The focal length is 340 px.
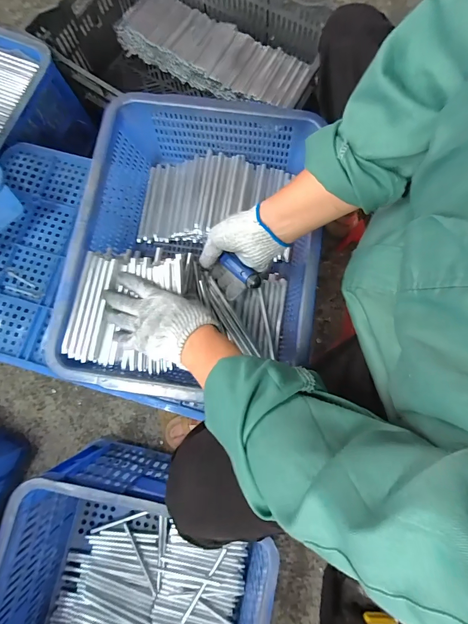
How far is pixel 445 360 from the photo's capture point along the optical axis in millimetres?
207

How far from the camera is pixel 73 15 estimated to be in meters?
0.765

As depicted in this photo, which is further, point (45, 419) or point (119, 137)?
point (45, 419)

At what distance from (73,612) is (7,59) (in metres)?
1.161

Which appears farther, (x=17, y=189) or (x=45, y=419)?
(x=45, y=419)

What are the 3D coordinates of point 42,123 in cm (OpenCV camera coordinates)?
(-42.1, -42.2, 74.6)

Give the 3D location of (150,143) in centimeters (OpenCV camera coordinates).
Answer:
(-14.7, -30.3, 59.2)

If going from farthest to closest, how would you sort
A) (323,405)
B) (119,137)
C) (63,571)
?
(63,571) → (119,137) → (323,405)

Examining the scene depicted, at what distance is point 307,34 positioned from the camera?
2.494ft

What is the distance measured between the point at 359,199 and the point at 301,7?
69.0 centimetres

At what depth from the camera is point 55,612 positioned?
2.578 ft

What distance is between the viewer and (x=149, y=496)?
57.1cm

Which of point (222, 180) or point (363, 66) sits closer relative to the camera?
point (363, 66)

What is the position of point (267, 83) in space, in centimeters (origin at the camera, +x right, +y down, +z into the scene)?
(8.6, -57.8, 80.9)

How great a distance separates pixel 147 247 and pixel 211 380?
357 millimetres

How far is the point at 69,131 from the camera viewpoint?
2.635 ft

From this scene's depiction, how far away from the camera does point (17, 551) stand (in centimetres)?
61.3

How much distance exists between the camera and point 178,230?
1.971 ft

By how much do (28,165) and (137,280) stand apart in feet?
1.359

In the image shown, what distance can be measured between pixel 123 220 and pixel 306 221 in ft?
1.212

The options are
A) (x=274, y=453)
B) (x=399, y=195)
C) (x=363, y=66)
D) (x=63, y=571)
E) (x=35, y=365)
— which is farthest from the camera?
(x=63, y=571)

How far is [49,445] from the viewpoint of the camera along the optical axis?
843 millimetres

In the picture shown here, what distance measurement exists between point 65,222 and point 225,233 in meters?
0.393
